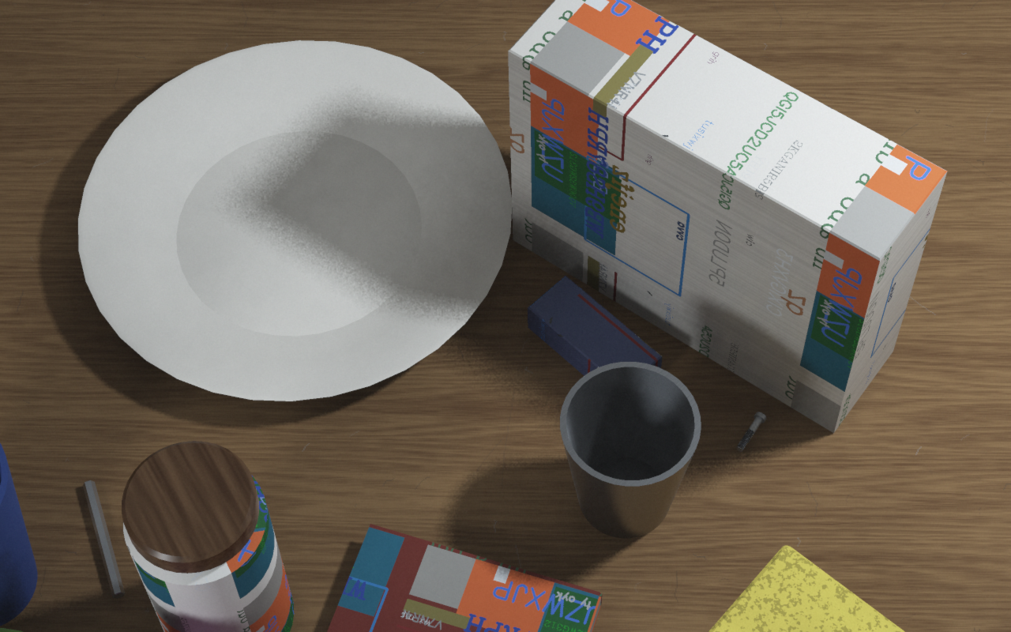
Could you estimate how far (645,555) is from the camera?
0.981 m

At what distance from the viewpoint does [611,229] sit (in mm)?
1001

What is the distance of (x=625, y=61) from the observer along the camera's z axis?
0.932m

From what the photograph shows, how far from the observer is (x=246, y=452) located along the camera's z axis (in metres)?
1.014

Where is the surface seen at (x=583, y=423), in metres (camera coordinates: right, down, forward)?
(0.038, 0.052, 0.963)

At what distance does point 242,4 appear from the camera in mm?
1168

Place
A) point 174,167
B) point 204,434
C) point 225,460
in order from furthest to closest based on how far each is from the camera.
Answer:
point 174,167, point 204,434, point 225,460

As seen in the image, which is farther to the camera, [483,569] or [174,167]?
[174,167]

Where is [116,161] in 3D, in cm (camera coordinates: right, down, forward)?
(-21.4, -8.5, 108.6)

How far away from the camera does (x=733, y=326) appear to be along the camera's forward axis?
39.25 inches

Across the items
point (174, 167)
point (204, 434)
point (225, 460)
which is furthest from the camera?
point (174, 167)

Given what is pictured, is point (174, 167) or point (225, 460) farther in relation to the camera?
point (174, 167)

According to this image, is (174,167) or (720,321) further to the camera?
(174,167)

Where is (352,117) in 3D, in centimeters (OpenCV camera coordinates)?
(-8.6, -11.2, 111.4)

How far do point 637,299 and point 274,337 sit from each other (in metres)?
0.193

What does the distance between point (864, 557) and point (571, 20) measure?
301 mm

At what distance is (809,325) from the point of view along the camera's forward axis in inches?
37.41

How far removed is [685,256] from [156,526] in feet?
0.973

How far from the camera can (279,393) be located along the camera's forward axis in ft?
3.300

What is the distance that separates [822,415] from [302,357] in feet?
0.886

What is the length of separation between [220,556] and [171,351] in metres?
0.206

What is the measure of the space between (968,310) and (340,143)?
14.05 inches

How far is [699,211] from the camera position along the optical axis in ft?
3.072
